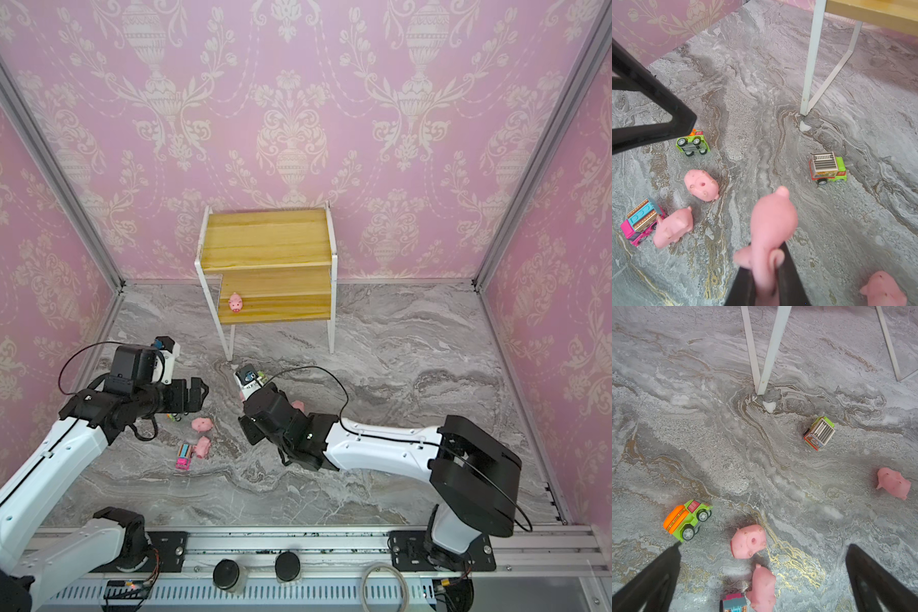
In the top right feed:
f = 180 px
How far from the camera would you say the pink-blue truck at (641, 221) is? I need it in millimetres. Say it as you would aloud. two hundred seventeen millimetres
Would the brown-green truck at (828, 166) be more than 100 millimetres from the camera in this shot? yep
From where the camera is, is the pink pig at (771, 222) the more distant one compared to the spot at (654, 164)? nope
